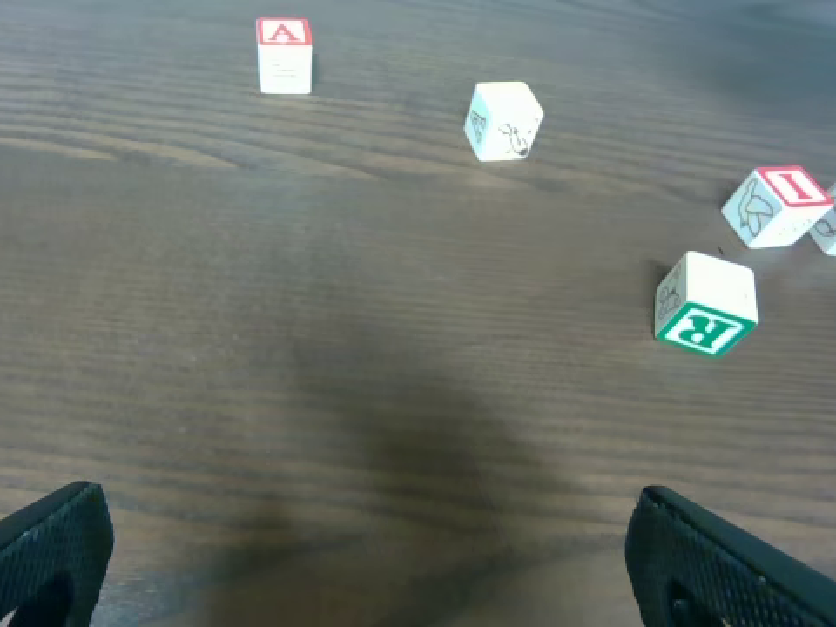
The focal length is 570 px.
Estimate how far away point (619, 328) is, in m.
0.26
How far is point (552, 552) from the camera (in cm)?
19.7
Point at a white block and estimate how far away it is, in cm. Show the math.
Position in the image: (505, 112)
Opposite edges: (504, 82), (504, 159)
Apparent size = 159 - 82 = 77 px
True size: about 4.0 cm
Depth = focal length * true size / apparent size = 570 * 4.0 / 77 = 29.6 cm
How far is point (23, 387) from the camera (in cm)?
21.1
